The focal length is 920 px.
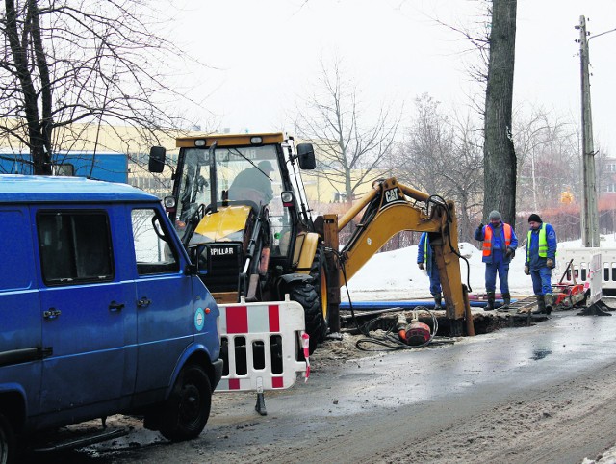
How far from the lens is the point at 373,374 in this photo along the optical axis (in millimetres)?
11016

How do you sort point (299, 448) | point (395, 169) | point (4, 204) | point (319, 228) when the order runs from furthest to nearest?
point (395, 169), point (319, 228), point (299, 448), point (4, 204)

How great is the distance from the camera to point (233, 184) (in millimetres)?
11805

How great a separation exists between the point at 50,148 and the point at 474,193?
36079mm

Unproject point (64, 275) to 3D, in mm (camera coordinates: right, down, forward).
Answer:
(-1733, 311, 6508)

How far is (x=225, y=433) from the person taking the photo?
313 inches

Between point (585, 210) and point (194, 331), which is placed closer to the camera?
point (194, 331)

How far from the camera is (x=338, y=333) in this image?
46.5 ft

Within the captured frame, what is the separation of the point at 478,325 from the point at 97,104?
26.1 ft

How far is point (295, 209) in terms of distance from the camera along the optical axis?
11.8 m

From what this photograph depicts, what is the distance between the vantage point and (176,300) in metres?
7.60

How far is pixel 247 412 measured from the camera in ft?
29.2

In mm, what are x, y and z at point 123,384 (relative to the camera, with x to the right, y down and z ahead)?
(-1403, 1161, 6973)

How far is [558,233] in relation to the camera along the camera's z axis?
64688 mm

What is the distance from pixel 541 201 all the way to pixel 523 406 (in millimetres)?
70510

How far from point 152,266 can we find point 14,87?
4726mm

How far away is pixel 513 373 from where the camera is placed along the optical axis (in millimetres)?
10734

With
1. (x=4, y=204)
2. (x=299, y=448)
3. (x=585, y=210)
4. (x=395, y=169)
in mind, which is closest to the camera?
(x=4, y=204)

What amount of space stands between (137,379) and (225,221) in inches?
161

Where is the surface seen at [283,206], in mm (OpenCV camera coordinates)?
(-317, -329, 11820)

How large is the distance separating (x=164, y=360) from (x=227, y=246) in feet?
10.8

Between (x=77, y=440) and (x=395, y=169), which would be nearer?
(x=77, y=440)

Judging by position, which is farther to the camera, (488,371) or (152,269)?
(488,371)
